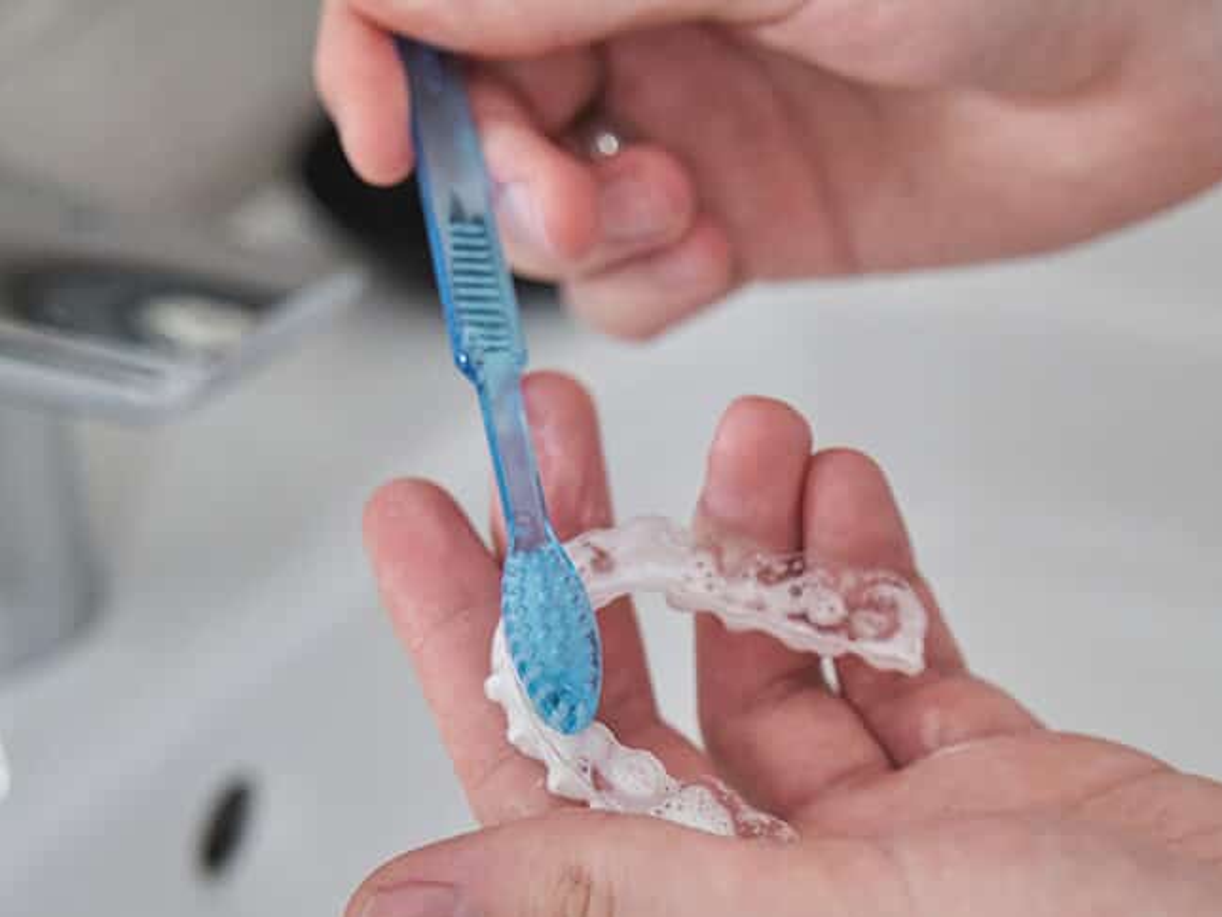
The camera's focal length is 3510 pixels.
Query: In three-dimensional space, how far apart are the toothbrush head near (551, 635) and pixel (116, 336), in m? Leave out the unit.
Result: 0.107
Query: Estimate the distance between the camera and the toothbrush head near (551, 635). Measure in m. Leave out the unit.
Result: 0.498
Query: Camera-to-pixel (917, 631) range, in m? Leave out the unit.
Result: 0.549
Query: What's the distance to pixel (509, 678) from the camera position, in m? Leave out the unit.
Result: 0.494
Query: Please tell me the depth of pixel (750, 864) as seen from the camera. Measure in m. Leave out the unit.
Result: 0.444
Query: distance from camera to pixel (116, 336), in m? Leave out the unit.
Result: 0.560
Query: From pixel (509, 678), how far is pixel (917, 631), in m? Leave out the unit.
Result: 0.081
